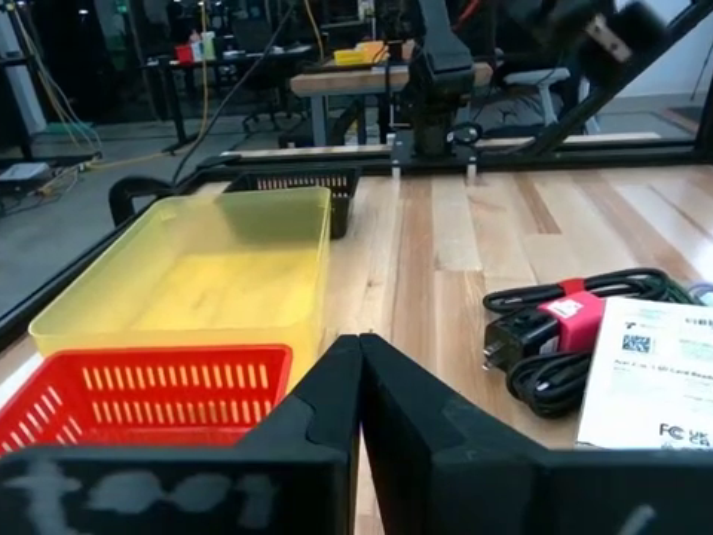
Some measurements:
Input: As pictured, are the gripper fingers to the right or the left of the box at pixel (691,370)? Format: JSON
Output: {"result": "left"}
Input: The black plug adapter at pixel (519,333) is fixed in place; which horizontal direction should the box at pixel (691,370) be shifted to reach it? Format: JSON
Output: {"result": "left"}
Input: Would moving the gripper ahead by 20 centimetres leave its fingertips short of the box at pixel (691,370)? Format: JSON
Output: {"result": false}
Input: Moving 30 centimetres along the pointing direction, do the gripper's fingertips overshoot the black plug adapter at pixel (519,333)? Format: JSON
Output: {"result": true}
